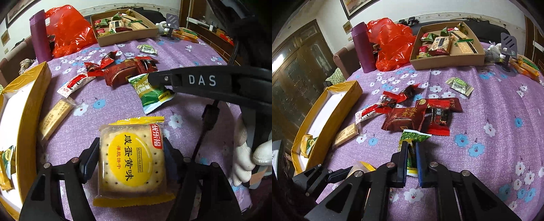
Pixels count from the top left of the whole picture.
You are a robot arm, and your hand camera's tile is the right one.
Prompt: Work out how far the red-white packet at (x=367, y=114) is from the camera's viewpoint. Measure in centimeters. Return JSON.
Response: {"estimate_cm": 21.0}

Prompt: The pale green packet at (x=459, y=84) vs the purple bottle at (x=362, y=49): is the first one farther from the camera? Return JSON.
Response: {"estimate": false}

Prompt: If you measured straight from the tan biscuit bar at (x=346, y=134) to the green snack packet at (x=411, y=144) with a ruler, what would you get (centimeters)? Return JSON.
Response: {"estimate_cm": 15.5}

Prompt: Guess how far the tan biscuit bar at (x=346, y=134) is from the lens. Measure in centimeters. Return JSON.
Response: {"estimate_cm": 19.5}

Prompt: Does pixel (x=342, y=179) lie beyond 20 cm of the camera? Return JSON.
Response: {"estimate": false}

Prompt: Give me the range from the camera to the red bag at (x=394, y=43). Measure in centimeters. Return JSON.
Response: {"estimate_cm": 30.5}

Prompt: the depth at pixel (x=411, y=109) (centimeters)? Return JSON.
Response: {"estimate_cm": 17.4}

